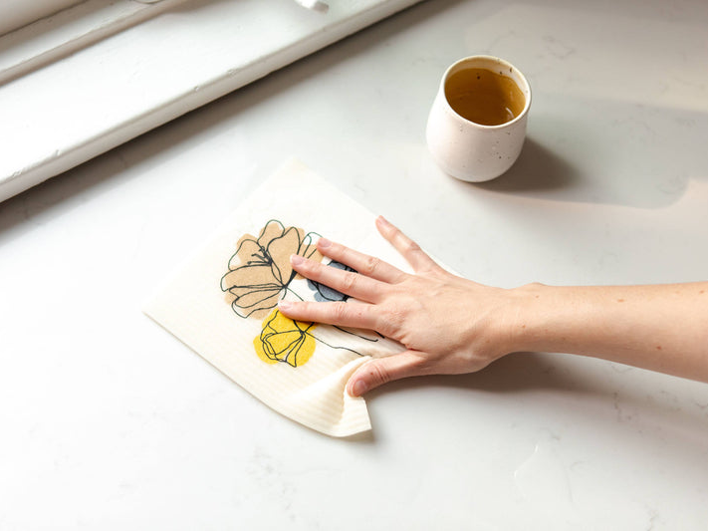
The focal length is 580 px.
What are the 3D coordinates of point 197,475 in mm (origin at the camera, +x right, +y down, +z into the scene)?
(-150, 202, 553)

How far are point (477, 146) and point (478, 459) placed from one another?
0.32 meters

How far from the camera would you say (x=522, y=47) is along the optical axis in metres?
0.78

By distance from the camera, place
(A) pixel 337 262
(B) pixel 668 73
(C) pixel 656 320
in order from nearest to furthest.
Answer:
(C) pixel 656 320, (A) pixel 337 262, (B) pixel 668 73

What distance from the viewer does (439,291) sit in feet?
1.97

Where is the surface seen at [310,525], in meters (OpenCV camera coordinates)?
(-0.04, 0.24, 0.54)

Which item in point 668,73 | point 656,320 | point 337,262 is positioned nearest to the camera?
point 656,320

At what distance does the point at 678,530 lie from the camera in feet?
1.79

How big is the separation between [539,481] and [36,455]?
49cm

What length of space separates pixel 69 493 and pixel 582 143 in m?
0.69

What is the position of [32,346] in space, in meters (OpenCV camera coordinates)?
(-0.34, 0.08, 0.60)

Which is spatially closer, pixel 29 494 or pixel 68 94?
pixel 29 494

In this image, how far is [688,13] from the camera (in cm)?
81

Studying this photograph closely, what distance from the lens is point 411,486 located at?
1.82 feet

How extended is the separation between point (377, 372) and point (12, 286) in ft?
1.34

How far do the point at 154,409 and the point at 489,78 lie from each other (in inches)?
20.2

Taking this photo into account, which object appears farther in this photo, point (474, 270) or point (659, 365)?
point (474, 270)

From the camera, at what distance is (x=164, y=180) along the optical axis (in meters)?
0.68

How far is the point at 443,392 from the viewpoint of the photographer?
0.59m

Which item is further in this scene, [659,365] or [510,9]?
[510,9]

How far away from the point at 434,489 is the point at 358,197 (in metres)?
0.33

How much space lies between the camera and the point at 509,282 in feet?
2.11

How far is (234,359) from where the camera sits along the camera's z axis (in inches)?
23.4
